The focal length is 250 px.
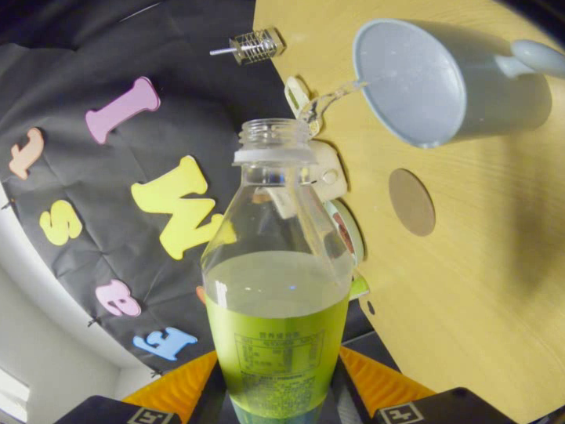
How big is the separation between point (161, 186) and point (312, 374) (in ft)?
2.649

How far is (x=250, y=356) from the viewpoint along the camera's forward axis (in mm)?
84

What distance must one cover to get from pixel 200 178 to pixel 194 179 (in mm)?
19

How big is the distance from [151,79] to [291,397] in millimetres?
898

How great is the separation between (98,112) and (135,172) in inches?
12.16

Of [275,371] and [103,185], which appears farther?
[103,185]

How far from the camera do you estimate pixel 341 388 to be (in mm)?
88

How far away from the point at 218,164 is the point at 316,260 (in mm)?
724

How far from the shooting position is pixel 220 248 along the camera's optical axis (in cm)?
9.1

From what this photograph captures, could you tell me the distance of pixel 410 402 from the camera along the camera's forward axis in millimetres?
54

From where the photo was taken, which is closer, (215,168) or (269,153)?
(269,153)

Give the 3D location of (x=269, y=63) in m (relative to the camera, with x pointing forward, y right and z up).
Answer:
(0.640, -0.035, 0.529)

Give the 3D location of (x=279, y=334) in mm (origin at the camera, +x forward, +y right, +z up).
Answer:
(81, -1, -50)

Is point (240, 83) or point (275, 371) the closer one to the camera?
point (275, 371)

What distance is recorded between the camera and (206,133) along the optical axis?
712 millimetres

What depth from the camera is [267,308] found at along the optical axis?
80mm

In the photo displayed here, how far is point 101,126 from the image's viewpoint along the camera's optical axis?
2.117 ft

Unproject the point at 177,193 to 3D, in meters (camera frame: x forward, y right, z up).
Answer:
(0.775, -0.341, 0.078)

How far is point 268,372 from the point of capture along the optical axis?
0.274ft

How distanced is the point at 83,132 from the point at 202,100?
1.517ft

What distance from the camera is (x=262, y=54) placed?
18.10 inches
